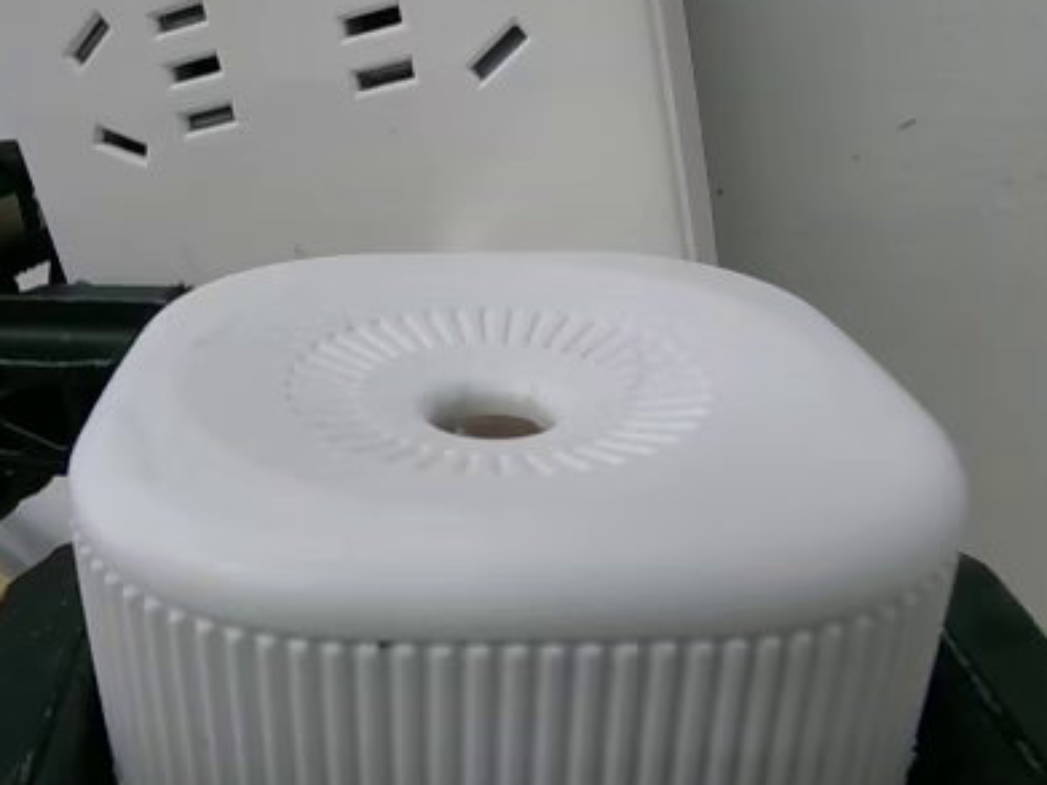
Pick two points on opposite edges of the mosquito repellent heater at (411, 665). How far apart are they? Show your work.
True size ≈ 5.2 cm
Endpoints: (95, 665), (930, 665)
Size in the image = 930 − 95 = 835 px
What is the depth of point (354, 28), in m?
0.12
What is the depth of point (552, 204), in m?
0.12
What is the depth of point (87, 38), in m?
0.13
